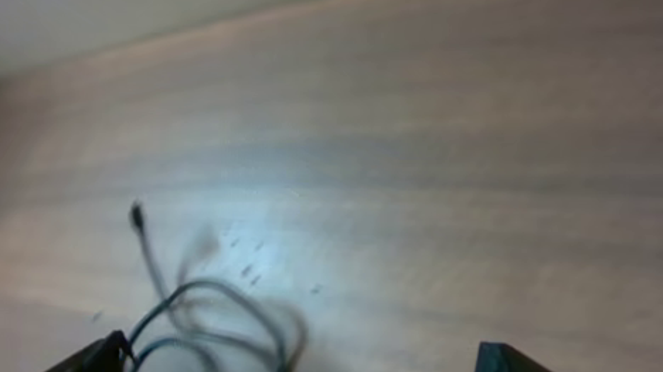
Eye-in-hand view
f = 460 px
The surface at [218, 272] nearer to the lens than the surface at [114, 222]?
yes
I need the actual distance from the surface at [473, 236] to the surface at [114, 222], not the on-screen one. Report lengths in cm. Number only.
40.8
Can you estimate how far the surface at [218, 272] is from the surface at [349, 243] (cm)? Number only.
13.6
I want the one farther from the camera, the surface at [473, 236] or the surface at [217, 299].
surface at [217, 299]
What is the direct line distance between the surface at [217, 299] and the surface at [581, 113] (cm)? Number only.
33.8
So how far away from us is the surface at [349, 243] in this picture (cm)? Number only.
38.5
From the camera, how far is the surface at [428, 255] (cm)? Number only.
35.3
